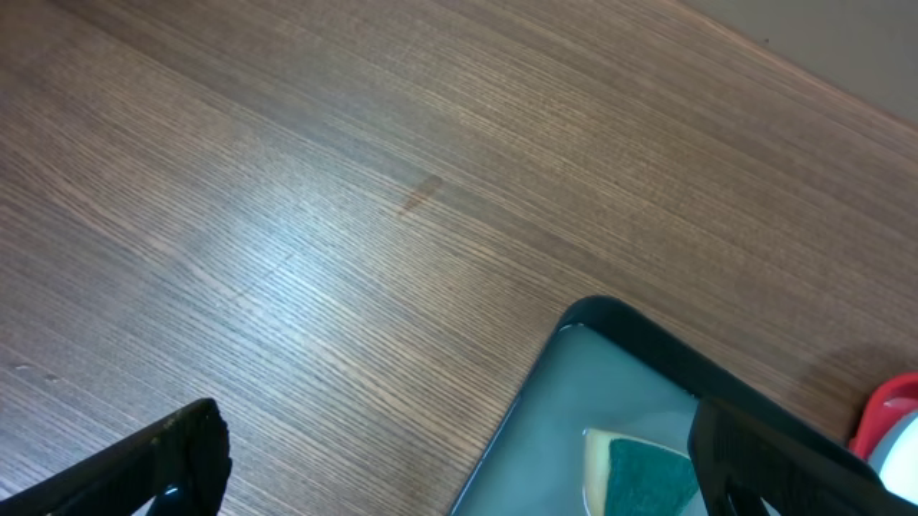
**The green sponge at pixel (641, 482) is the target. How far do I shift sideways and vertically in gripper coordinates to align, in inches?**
The gripper should go 3.5 inches right and 4.9 inches down.

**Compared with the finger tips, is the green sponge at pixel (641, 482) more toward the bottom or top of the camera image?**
The green sponge at pixel (641, 482) is closer to the bottom edge than the finger tips.

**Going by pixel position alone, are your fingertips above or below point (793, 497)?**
The fingertips appear above point (793, 497) in the image.

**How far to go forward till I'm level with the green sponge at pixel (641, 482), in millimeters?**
Roughly 84 millimeters ahead of the tips.

